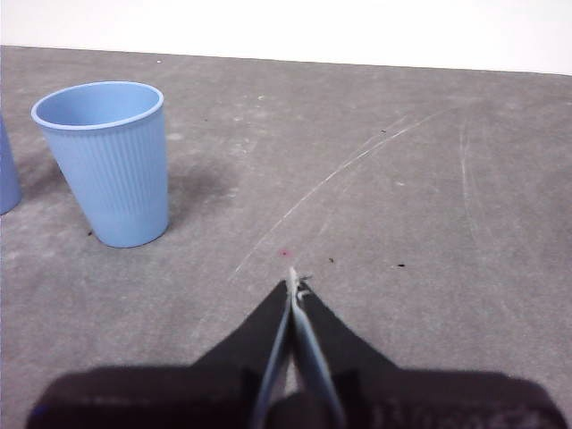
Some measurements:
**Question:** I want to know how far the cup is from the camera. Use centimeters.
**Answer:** Around 26.2 centimetres.

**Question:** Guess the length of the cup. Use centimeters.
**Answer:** It's 12.0 centimetres long.

